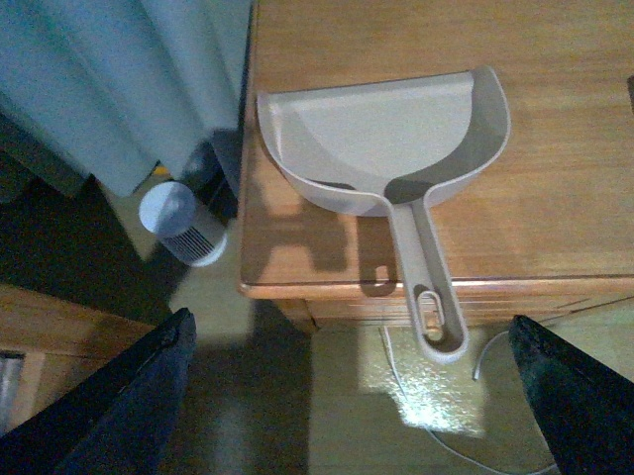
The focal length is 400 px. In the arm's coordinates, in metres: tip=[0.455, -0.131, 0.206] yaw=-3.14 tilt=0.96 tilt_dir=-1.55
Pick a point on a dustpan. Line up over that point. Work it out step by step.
Dustpan: at (386, 139)
Spot straight below the gripper: (323, 414)
Offset right in the picture ≈ 0.057 m
Offset up in the picture ≈ 0.241 m
Picture right, in the arm's axes = (cos(yaw), sin(yaw)) = (cos(-3.14), sin(-3.14)) = (-1.000, -0.002)
Picture up, in the arm's axes = (-sin(yaw), cos(yaw)) = (0.002, -1.000)
Move = offset right * picture right + offset up * picture up = 0.057 * (-1.000, -0.002) + 0.241 * (0.002, -1.000) = (-0.057, -0.241) m
New position = tip + move = (0.455, -0.131) + (-0.057, -0.241) = (0.398, -0.372) m
Length of the move = sqrt((-0.057)^2 + (-0.241)^2) = 0.248 m
Lined up before the move (within 0.02 m)? 0.248 >= 0.02, so no
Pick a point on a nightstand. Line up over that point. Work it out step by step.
Nightstand: at (555, 130)
Spot straight below the gripper: (323, 414)
Offset right in the picture ≈ 0.221 m
Offset up in the picture ≈ 0.244 m
Picture right, in the arm's axes = (cos(yaw), sin(yaw)) = (cos(-3.14), sin(-3.14)) = (-1.000, -0.002)
Picture up, in the arm's axes = (-sin(yaw), cos(yaw)) = (0.002, -1.000)
Move = offset right * picture right + offset up * picture up = 0.221 * (-1.000, -0.002) + 0.244 * (0.002, -1.000) = (-0.221, -0.244) m
New position = tip + move = (0.455, -0.131) + (-0.221, -0.244) = (0.234, -0.375) m
Length of the move = sqrt((-0.221)^2 + (-0.244)^2) = 0.329 m
Lined up before the move (within 0.02 m)? 0.329 >= 0.02, so no
